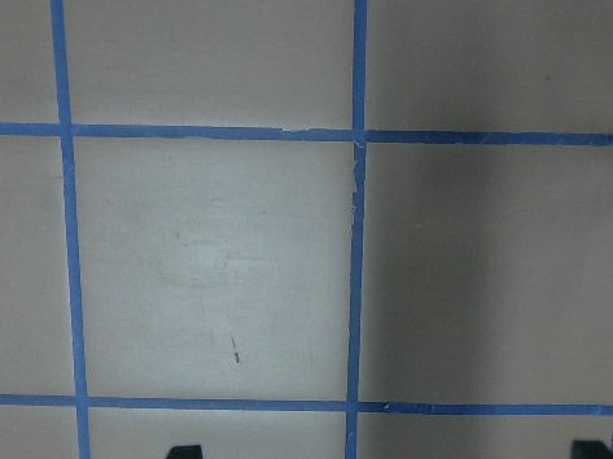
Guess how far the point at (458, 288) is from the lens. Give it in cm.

51.1 centimetres

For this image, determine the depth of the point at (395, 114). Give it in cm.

48.8 centimetres

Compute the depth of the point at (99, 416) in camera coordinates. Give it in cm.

54.7 centimetres

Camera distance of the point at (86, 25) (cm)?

48.7 centimetres

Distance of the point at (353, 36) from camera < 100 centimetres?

Yes

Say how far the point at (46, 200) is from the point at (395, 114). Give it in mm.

299 millimetres

